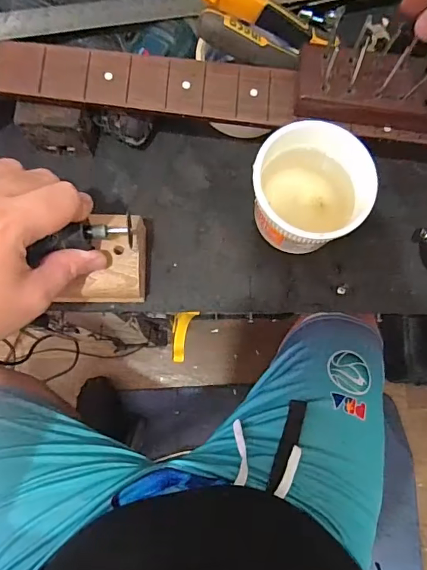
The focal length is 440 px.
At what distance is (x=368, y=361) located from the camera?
58.4 cm

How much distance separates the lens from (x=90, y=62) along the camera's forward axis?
35.6cm

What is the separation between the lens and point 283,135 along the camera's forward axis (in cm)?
33.9

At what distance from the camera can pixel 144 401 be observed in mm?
1085

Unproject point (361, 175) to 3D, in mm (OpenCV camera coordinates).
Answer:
(115, -84, 340)

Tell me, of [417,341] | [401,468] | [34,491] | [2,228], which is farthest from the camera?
[401,468]

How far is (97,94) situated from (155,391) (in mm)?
849

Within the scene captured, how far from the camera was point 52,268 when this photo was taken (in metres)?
0.299

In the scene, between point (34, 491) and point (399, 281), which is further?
point (34, 491)

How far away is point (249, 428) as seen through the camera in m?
0.556

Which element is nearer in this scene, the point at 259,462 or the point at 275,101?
the point at 275,101

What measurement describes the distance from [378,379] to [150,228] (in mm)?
383

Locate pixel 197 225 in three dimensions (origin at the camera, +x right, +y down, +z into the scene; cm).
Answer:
(-1.4, -5.3, 40.3)

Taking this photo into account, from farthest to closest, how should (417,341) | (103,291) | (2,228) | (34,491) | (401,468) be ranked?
(401,468) > (417,341) > (34,491) > (103,291) > (2,228)

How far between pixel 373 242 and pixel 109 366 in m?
0.836

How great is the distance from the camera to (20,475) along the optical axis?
1.713 feet

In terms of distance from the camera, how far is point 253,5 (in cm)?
35.9

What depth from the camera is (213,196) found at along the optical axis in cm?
40.9

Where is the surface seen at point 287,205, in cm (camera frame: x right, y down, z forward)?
(6.7, -7.1, 39.7)

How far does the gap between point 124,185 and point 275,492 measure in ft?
1.198

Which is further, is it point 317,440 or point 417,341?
point 417,341

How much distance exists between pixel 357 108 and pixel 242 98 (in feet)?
0.293

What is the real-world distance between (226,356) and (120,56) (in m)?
0.840
